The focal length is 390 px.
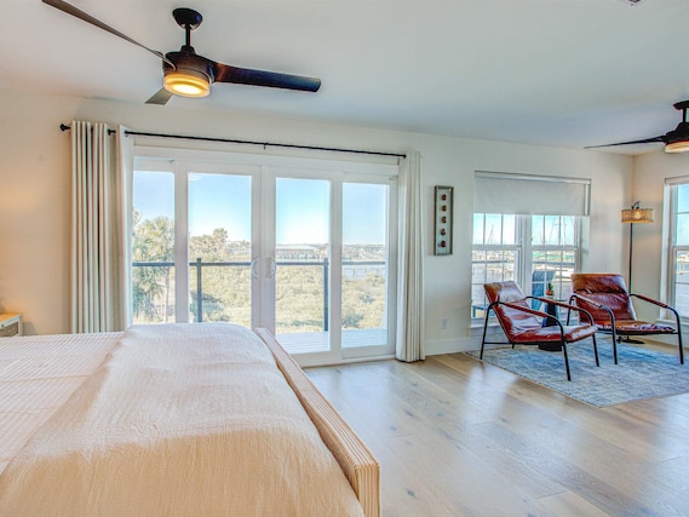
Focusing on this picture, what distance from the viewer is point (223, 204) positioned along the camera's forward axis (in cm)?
370

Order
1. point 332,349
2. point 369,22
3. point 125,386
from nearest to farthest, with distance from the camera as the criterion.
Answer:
point 125,386 → point 369,22 → point 332,349

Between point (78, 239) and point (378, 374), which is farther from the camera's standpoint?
point (378, 374)

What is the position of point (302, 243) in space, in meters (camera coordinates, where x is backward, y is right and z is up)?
(-3.99, -0.43, 0.15)

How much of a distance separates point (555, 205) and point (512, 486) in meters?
4.06

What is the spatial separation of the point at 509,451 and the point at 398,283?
2.10 metres

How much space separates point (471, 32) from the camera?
2.27 m

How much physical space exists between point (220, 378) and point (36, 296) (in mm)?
2642

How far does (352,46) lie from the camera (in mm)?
2412

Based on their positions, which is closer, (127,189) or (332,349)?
(127,189)

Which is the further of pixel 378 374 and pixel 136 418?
pixel 378 374

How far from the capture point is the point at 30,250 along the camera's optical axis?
311cm

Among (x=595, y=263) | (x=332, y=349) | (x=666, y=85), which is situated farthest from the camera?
(x=595, y=263)

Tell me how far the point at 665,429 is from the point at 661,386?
97 cm

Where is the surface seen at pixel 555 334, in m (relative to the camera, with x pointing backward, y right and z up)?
(-3.79, 1.97, -0.72)

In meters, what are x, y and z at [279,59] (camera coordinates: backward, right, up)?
(-2.57, -0.43, 1.30)

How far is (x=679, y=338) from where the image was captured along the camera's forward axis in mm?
4238

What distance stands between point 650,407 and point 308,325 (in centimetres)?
291

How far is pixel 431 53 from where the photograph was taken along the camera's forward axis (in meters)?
2.52

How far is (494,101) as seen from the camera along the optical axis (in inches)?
134

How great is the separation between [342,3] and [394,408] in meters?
2.68

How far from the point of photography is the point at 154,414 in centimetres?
117

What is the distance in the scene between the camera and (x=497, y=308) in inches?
166
